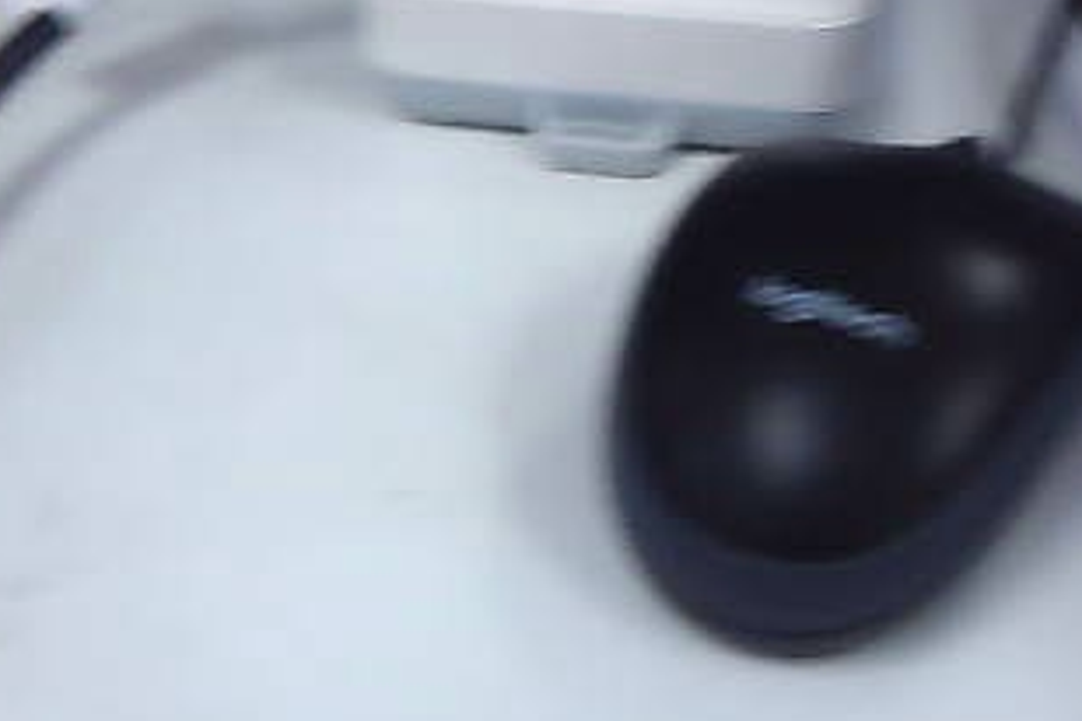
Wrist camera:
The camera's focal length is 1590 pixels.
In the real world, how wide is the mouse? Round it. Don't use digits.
six centimetres

